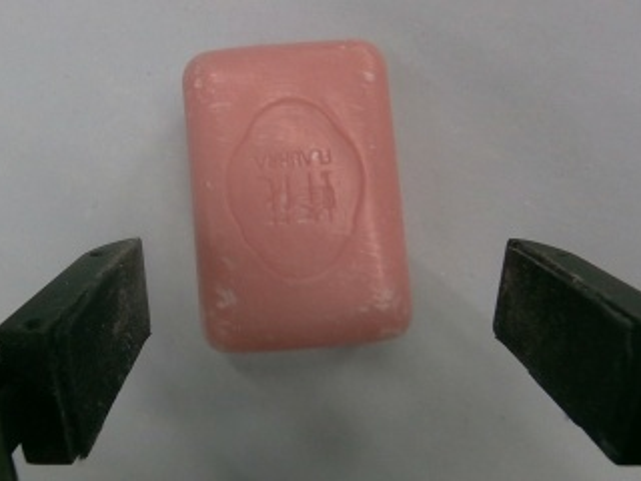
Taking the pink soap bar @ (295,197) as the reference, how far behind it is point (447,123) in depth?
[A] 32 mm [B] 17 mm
[A]
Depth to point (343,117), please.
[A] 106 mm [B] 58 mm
[A]
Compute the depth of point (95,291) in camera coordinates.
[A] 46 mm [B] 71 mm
[B]
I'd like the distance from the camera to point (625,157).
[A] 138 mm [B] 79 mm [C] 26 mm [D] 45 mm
[A]
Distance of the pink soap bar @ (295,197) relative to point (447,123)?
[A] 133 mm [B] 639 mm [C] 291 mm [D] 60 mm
[D]
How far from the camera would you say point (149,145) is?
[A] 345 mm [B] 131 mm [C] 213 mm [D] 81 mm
[B]
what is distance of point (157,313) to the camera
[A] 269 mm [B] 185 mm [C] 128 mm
[C]
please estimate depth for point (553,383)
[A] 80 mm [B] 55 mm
[A]
